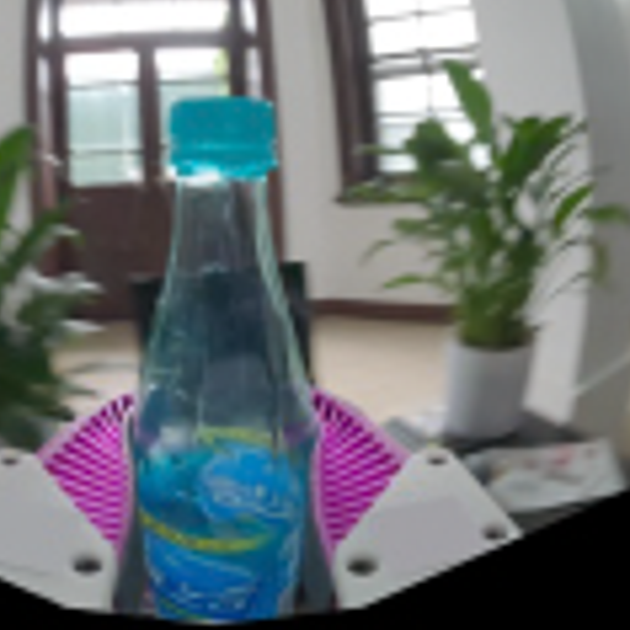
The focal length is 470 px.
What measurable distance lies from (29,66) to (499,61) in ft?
10.014

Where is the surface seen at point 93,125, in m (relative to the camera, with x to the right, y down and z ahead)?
(-1.663, -1.399, 3.027)

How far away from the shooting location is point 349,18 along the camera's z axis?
9.729ft

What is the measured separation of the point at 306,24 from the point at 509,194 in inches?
120.84

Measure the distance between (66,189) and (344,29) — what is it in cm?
246.8

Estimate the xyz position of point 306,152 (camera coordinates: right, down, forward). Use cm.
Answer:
(-3.8, -116.8, 324.5)

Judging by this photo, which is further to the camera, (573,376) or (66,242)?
(66,242)

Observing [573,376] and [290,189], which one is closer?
[573,376]

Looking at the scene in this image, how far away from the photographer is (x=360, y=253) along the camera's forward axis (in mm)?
3488

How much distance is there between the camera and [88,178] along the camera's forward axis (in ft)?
10.284

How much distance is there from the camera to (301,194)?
10.913 feet

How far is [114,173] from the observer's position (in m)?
3.189

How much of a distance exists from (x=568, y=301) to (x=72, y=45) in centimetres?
359.8

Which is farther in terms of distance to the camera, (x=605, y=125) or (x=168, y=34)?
(x=168, y=34)

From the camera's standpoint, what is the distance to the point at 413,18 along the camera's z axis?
2805 mm

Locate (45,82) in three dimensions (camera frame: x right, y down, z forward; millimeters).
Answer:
(-1950, -1644, 2679)

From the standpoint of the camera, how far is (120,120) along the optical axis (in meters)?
3.082

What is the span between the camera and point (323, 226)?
344.1 centimetres

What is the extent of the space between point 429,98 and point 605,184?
84.30 inches

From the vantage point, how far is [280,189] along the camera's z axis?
10.737 feet

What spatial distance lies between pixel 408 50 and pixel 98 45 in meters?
2.369
